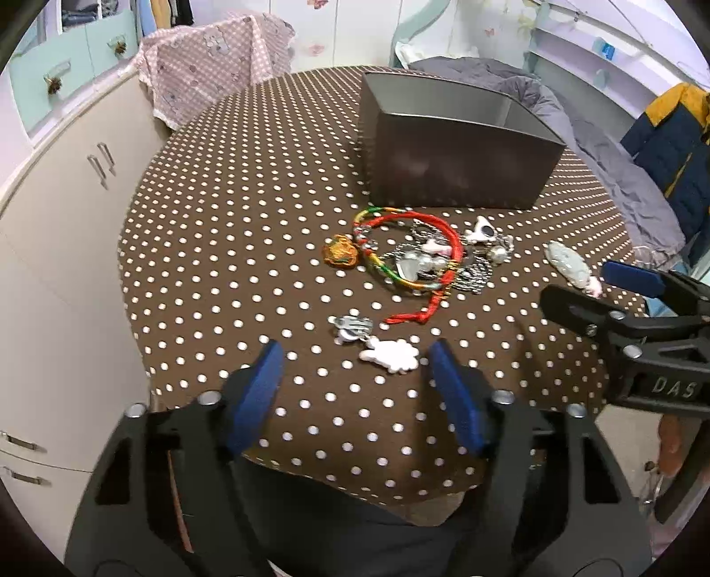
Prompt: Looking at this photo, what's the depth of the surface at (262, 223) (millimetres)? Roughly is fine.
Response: about 161 millimetres

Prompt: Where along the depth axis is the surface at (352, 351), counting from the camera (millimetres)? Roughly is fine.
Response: about 121 millimetres

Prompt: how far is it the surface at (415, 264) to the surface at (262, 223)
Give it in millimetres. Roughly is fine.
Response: about 95 millimetres

